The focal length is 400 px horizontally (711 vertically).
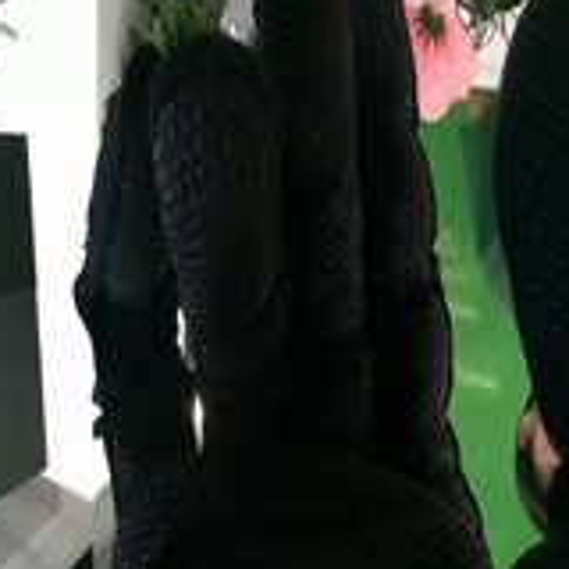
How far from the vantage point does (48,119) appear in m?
2.710

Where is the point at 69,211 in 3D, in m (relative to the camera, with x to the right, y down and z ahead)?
(-1.457, -0.279, 2.747)

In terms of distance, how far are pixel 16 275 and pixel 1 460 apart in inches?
6.89

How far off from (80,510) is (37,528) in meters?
0.265

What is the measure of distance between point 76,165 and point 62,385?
0.904 metres

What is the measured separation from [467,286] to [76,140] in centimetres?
248.3

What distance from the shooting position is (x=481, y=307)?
1.246m

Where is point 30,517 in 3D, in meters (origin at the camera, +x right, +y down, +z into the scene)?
(-1.789, 0.923, 2.876)

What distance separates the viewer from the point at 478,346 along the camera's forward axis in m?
1.266

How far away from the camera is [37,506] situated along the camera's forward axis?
2.935 metres

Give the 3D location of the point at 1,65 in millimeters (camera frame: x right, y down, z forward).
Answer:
(-1918, -837, 2742)

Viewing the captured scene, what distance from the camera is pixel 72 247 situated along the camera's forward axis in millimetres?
2771

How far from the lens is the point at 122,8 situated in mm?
2689

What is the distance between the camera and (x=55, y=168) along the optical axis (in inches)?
107.71

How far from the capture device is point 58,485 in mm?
3050

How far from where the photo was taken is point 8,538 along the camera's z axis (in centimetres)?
276.1
